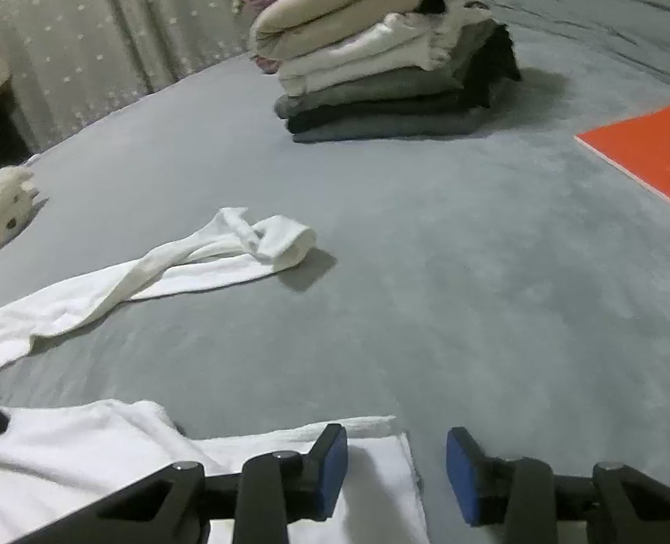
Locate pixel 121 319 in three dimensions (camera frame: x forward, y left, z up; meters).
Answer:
(0.293, 0.150, -0.029)

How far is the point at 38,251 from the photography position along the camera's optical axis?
51.1 centimetres

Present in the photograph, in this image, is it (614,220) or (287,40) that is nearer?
(614,220)

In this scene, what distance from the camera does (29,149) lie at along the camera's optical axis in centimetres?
228.3

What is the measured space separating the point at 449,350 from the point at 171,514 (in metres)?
0.144

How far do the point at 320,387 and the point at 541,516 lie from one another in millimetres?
138

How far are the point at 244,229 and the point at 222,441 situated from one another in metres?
0.139

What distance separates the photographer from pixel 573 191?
252 millimetres

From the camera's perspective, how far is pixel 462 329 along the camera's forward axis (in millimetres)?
193

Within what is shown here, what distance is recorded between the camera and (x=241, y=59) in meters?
1.313

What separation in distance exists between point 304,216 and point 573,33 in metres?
0.461

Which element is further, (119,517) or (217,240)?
(217,240)

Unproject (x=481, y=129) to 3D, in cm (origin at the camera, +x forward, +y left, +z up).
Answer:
(36.2, -12.0, 12.4)

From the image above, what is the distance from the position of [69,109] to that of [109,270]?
2.495m

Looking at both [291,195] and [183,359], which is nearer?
[183,359]

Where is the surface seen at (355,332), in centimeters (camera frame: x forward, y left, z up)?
(21.3, -1.0, -2.8)

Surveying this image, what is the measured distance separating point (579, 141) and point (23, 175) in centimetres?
86.0

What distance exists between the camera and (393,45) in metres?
0.339

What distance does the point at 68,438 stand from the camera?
212mm

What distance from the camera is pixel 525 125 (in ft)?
1.138

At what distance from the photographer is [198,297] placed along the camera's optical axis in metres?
0.282

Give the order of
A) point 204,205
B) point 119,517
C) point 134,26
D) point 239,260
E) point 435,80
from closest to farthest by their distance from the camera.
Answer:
point 119,517 → point 239,260 → point 435,80 → point 204,205 → point 134,26

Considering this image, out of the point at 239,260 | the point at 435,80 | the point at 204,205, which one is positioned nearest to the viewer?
the point at 239,260
